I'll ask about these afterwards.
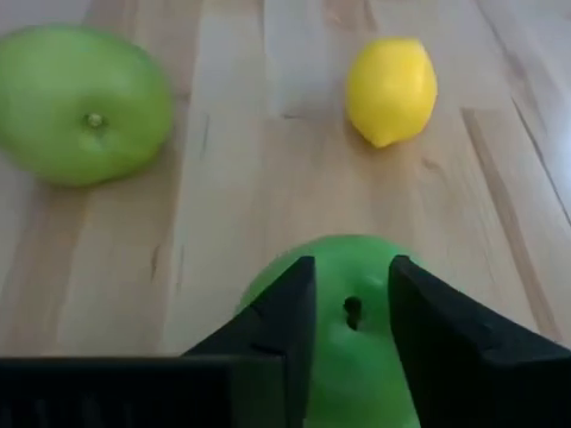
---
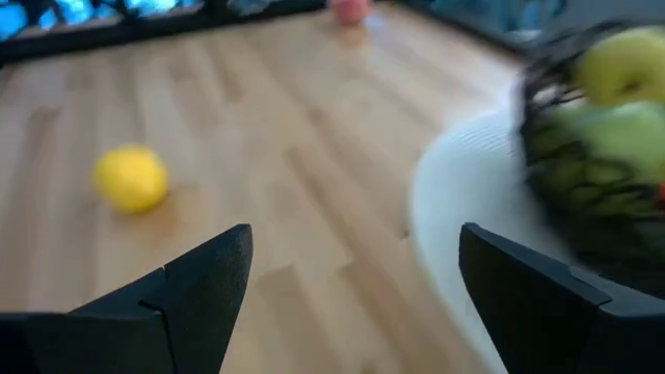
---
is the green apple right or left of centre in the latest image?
right
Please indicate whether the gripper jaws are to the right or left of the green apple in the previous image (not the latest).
right
